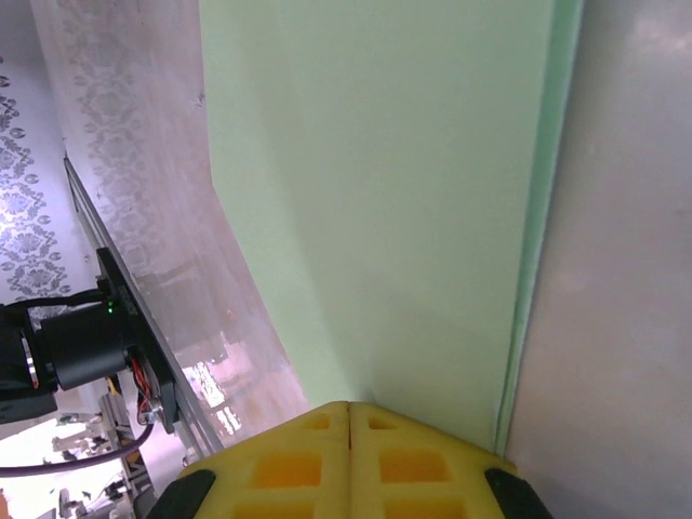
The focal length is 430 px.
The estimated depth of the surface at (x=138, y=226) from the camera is 25.8 cm.
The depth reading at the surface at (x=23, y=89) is 48.6 cm.
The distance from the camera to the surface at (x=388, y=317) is 8.1 cm.
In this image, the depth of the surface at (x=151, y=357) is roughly 32.0 cm.
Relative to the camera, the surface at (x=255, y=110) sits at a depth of 10.1 cm.
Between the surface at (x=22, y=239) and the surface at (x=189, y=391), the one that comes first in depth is the surface at (x=189, y=391).
